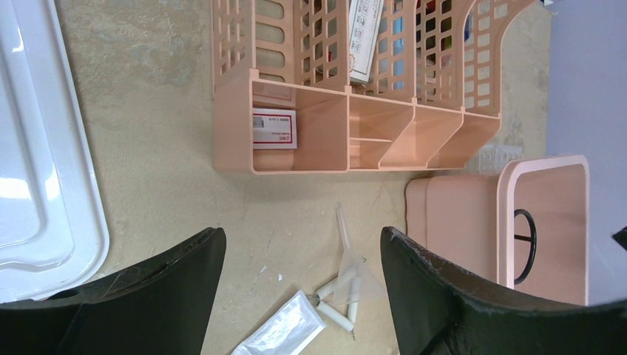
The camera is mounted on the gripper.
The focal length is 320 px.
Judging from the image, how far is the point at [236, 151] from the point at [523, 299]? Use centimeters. 19.5
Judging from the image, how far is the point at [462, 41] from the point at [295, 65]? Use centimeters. 18.0
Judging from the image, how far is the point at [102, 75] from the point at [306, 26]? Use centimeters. 18.4
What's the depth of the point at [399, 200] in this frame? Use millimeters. 416
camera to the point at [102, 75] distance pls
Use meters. 0.233
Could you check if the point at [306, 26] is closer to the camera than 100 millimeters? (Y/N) N.
